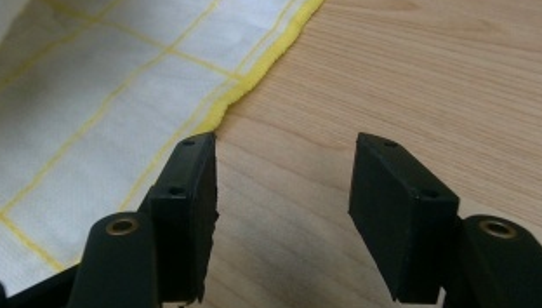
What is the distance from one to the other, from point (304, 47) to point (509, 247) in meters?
0.13

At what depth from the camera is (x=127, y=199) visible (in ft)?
0.42

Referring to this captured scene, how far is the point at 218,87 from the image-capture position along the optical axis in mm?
156

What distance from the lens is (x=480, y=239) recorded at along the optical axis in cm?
6.5

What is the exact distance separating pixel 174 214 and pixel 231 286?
54mm

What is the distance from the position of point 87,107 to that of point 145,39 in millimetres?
45

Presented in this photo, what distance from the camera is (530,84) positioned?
0.16 meters

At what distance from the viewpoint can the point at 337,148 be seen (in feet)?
0.46

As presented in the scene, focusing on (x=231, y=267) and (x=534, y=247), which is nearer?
(x=534, y=247)

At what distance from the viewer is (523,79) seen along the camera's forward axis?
16.0 cm

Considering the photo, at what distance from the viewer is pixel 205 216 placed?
83 millimetres

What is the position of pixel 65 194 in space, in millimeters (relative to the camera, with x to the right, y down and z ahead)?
(-73, 14, 130)

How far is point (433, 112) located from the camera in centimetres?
15.1

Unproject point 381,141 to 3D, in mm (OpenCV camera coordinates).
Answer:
(25, -3, 87)

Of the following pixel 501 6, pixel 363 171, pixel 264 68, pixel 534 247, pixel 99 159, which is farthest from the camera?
pixel 501 6

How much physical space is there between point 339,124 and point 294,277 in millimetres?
61

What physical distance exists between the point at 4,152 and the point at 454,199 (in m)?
0.15

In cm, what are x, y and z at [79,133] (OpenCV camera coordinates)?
(-7.6, -0.8, 14.4)

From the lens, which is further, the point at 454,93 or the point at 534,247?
the point at 454,93

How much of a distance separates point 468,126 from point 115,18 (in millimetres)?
168

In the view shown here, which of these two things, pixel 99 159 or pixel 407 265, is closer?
pixel 407 265

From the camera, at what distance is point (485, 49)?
17.0 centimetres

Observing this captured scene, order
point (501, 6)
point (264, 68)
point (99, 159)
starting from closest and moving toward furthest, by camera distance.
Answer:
point (99, 159) < point (264, 68) < point (501, 6)
